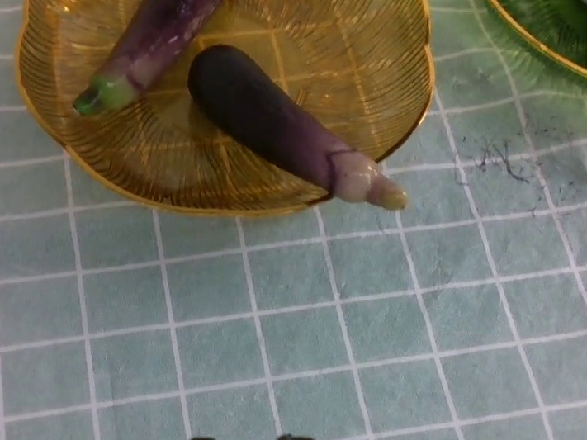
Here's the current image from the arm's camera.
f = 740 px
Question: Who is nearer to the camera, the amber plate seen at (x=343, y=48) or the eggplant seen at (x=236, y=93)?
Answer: eggplant

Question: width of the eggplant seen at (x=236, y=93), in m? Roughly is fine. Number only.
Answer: 0.03

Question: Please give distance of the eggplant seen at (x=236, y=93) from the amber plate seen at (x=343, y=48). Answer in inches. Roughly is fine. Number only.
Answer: 4

